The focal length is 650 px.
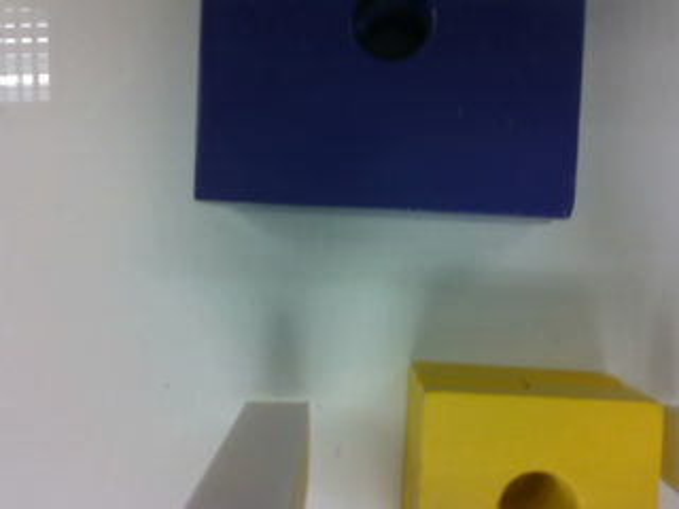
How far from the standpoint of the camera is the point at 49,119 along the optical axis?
16.4 centimetres

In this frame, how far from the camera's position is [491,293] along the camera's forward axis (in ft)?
0.541

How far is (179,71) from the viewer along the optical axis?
0.536ft

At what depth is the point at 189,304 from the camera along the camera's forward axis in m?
0.165

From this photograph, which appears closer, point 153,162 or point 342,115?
point 342,115

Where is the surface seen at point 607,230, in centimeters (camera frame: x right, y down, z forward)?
(6.7, -0.6, 16.5)

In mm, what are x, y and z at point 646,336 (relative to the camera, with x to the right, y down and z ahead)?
(77, 21, 165)

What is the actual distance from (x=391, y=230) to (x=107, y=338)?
0.252 ft

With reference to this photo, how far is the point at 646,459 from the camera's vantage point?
0.137 metres

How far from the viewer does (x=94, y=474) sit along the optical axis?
166mm

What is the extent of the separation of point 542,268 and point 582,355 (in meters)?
0.024

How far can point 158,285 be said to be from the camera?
165mm

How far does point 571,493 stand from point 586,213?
6.7 cm

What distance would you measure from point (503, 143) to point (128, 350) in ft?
0.341

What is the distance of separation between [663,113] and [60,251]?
6.09 inches

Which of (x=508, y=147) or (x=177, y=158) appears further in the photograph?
(x=177, y=158)

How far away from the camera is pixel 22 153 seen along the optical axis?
16.4 cm

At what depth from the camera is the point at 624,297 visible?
0.165m

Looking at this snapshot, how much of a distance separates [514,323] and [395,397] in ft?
0.117

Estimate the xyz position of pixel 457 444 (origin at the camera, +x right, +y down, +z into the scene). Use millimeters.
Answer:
(24, 40, 137)

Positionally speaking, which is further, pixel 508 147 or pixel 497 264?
pixel 497 264
